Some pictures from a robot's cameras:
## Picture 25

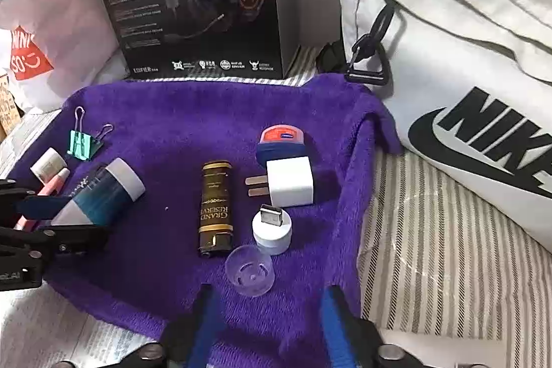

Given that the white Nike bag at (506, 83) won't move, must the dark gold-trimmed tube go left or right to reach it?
right

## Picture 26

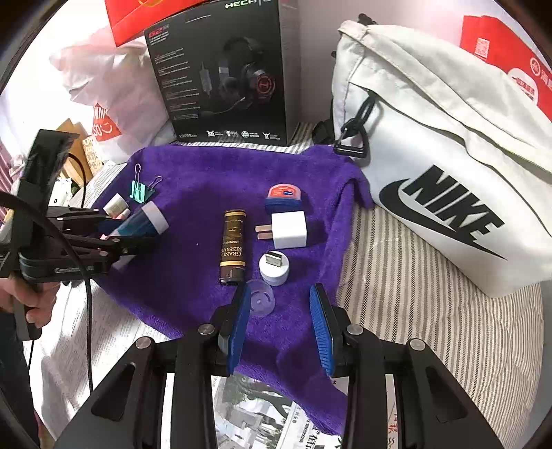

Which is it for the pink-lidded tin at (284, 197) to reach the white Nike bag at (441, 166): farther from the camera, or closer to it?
closer

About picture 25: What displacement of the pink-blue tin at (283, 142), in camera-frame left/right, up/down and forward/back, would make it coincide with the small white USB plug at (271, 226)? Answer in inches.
left 0.3 in, down 2.3 in and back 1.6 in

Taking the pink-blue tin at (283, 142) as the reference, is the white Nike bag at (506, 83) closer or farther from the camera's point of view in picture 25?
closer

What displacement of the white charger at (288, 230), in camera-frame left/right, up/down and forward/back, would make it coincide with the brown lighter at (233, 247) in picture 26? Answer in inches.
left 1.9 in, down 0.6 in and forward 0.5 in

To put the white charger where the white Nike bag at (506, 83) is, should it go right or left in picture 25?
right

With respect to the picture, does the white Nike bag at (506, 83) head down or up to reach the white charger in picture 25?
down

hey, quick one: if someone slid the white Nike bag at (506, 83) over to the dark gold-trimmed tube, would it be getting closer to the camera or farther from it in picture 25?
farther

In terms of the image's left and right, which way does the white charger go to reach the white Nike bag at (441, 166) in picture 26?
right

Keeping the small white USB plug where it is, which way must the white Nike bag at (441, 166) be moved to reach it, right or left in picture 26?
left

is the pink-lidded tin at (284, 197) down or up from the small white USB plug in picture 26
up

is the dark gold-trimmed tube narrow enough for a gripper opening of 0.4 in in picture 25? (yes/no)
no

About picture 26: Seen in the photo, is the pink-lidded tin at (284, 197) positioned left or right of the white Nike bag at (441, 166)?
left

